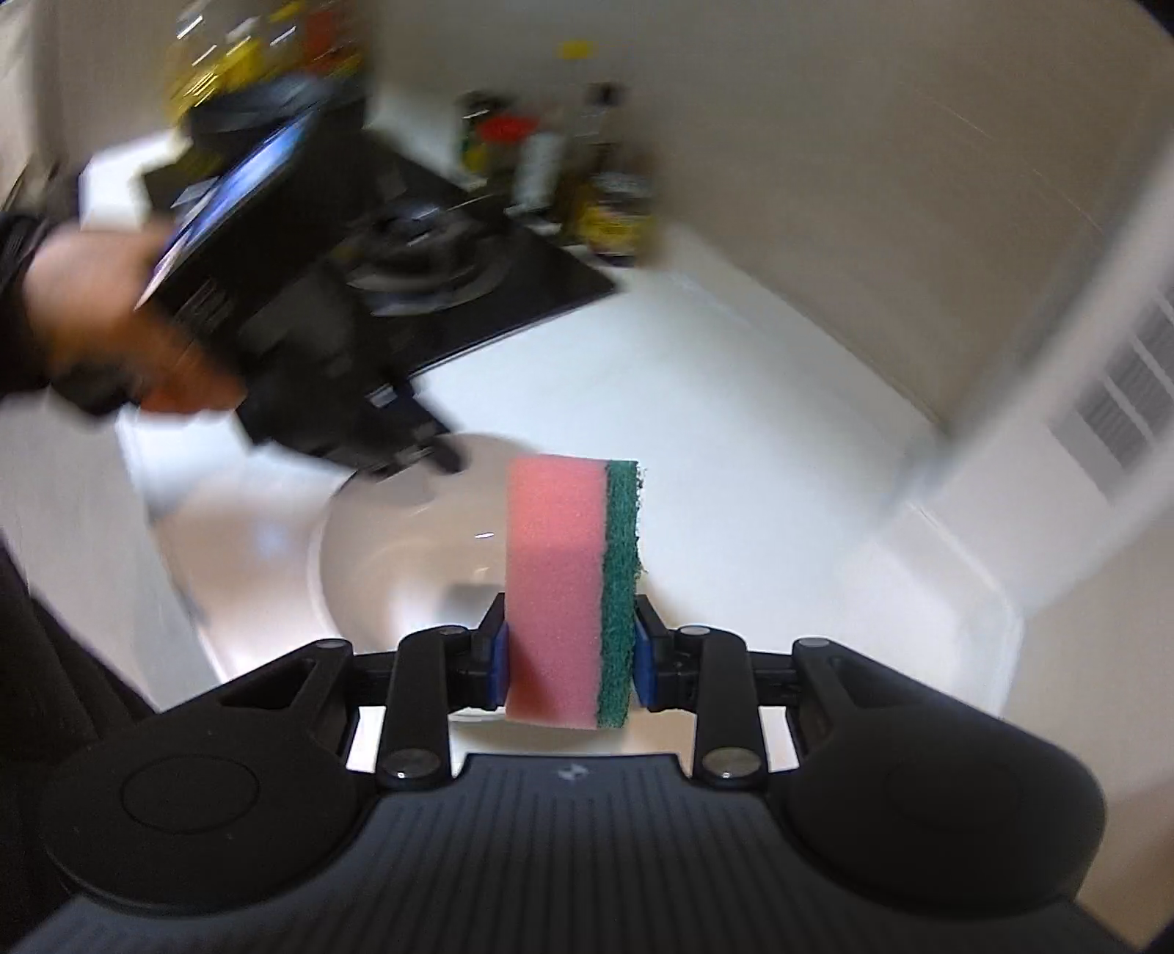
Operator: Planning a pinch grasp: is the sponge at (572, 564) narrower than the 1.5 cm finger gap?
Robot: No.
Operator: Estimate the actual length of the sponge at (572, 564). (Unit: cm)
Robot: 6.4 cm.
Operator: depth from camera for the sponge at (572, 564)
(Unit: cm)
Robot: 12.5 cm.
